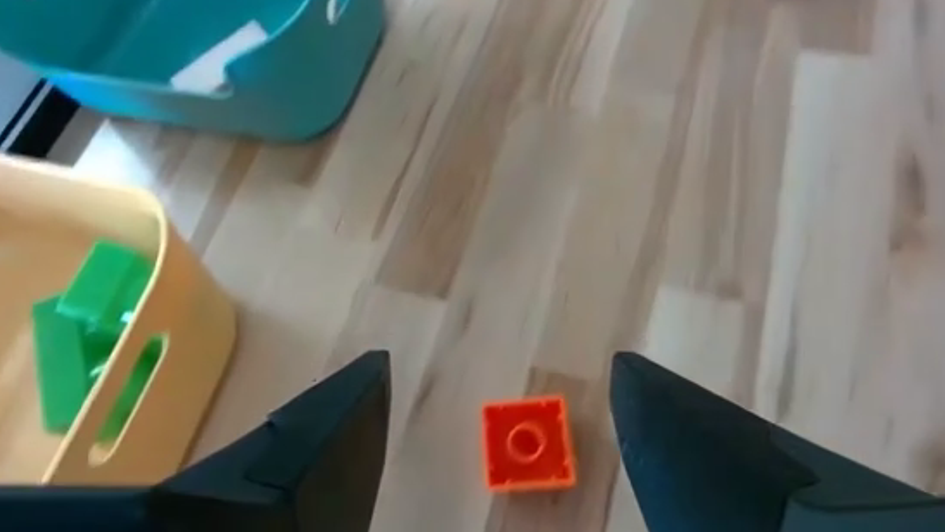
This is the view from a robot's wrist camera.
Question: Estimate how far the red-orange block located at (526,443) sits to the left or right of the gripper tips.
Answer: It's 15 mm right.

Question: How far must the end effector move forward until its tips are level with the red-orange block located at (526,443)?
Answer: Approximately 80 mm.

Question: Distance from the jaw tips to the green block located at (83,329) along the approach axis?
Answer: Looks like 126 mm.

Question: Left/right offset of the green block located at (83,329) with respect to the end effector?
Answer: About 176 mm left, I think.

